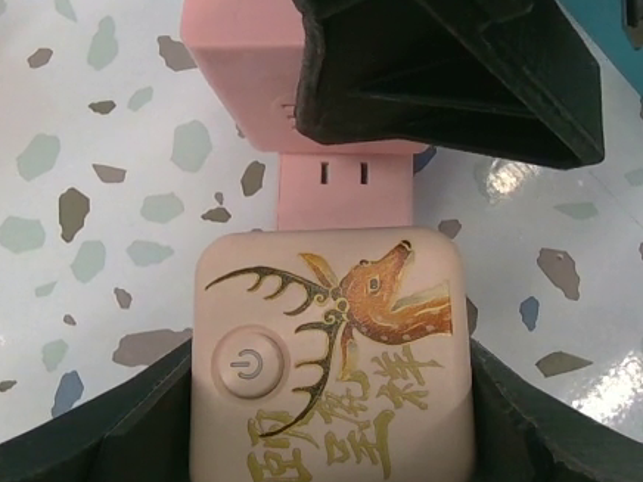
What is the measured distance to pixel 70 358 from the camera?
0.205 meters

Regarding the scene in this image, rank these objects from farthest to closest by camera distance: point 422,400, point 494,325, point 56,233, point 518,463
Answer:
point 56,233
point 494,325
point 422,400
point 518,463

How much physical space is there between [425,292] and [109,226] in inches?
5.61

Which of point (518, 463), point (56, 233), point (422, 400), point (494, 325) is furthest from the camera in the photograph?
point (56, 233)

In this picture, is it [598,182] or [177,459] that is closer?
[177,459]

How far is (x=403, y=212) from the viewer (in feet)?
0.577

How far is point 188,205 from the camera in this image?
21.6 centimetres

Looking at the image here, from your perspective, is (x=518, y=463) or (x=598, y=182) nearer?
(x=518, y=463)

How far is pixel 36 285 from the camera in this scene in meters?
0.213

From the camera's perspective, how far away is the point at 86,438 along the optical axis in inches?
3.32

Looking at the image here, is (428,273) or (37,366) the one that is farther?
(37,366)

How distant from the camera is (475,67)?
0.106 m

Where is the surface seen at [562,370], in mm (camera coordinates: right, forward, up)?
(82, 188, -44)

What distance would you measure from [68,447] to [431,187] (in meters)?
0.157

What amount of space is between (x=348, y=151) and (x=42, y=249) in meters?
0.121

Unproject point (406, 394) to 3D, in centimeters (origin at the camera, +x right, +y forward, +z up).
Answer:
(1.6, 10.9, -2.9)

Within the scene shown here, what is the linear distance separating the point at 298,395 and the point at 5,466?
0.051 metres

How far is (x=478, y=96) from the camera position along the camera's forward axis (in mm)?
106

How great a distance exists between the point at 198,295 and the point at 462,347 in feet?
0.177

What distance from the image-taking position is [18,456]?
0.078 meters

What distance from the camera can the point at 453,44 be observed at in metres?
0.103

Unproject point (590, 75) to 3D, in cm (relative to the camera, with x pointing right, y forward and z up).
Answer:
(5.2, 10.7, 3.2)

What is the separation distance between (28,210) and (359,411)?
6.58 inches
